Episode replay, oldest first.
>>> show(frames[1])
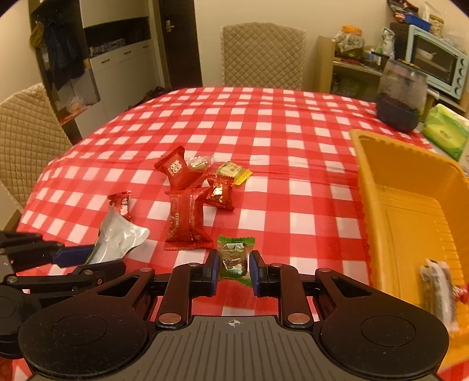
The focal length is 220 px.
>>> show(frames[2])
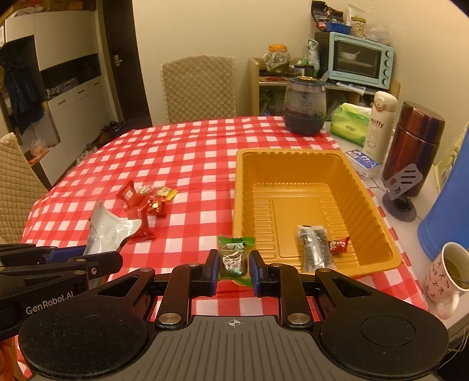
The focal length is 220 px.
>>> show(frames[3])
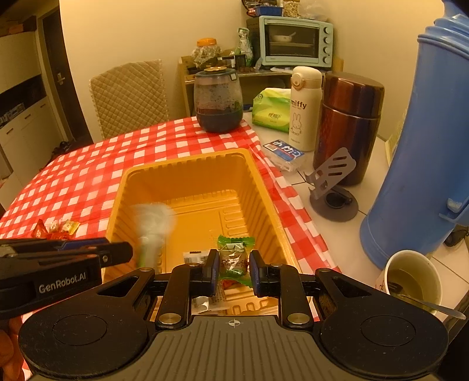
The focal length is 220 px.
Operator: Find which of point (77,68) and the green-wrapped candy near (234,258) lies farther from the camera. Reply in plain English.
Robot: Of the two, point (77,68) and the green-wrapped candy near (234,258), the farther is point (77,68).
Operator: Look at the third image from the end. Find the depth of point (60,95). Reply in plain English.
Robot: Point (60,95) appears at a camera distance of 149.7 cm.
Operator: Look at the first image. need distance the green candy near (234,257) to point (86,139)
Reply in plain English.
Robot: The real-world distance between the green candy near (234,257) and point (86,139) is approximately 47.9 cm.
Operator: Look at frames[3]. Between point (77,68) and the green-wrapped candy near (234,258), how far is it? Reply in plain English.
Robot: A straight line from the green-wrapped candy near (234,258) to point (77,68) would be 157.2 cm long.
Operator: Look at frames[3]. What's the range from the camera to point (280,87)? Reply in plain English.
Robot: In camera coordinates, point (280,87) has a depth of 109.5 cm.
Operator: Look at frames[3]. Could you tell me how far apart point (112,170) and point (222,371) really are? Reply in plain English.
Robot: Going straight from point (112,170) to point (222,371) covers 52.6 cm.
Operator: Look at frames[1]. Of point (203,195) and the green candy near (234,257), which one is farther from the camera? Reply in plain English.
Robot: Seen from the camera, of the green candy near (234,257) and point (203,195) the further one is point (203,195).
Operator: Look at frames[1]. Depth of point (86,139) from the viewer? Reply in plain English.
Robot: Point (86,139) sits 41.3 cm from the camera.
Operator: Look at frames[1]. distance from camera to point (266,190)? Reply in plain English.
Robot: The estimated depth of point (266,190) from the camera is 26.4 cm.
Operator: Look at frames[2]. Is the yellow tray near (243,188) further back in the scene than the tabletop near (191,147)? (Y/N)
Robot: N
